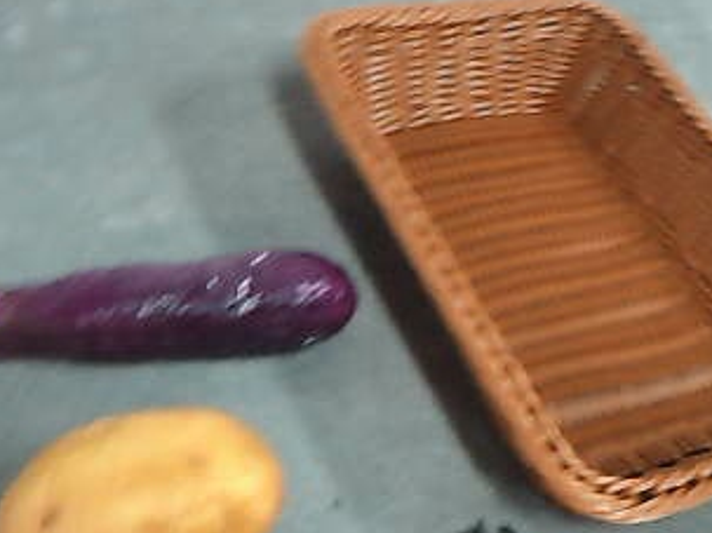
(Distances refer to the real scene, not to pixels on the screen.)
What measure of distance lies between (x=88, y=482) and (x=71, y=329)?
9.0 centimetres

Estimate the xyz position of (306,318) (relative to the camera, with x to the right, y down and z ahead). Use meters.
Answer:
(-0.020, 0.022, 0.449)

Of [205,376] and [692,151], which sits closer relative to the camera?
[205,376]

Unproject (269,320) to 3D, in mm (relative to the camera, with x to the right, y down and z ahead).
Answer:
(-35, 22, 443)

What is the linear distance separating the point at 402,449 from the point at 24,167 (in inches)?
8.60

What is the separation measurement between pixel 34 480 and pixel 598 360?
0.841 feet

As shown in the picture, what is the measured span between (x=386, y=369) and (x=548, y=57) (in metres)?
0.222

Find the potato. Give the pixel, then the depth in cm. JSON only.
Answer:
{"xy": [137, 508], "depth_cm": 34.9}

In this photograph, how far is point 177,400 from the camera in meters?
0.444

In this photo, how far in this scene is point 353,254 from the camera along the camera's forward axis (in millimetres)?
518

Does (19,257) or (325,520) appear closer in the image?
(325,520)

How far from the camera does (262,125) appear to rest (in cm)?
56.7

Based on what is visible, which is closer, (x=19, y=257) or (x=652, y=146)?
(x=19, y=257)

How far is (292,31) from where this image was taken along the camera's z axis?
2.050 ft

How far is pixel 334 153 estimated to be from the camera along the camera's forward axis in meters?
0.564

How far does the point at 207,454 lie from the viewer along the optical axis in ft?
1.197

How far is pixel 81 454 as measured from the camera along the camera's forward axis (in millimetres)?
360

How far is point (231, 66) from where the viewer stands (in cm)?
59.3
